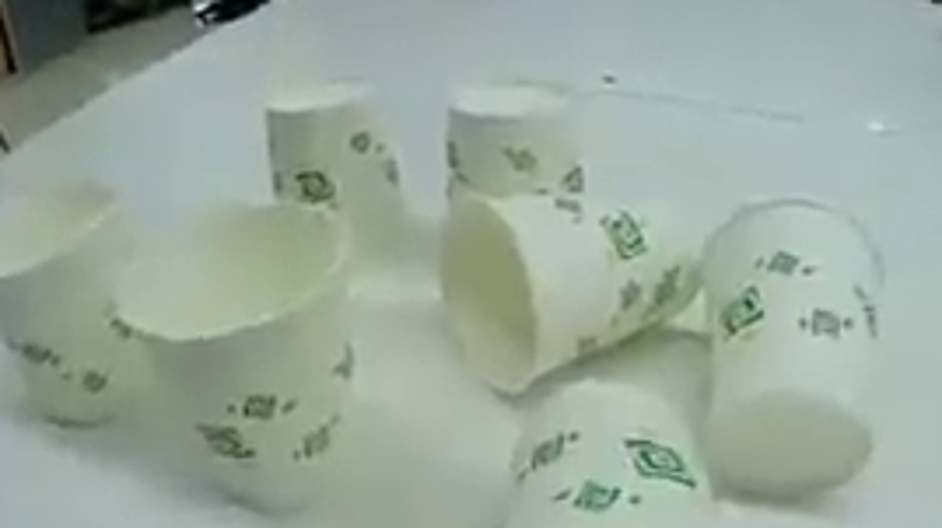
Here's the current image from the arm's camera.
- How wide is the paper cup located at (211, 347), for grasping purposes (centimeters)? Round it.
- about 6 cm
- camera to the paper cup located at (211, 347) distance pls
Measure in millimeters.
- about 191 mm
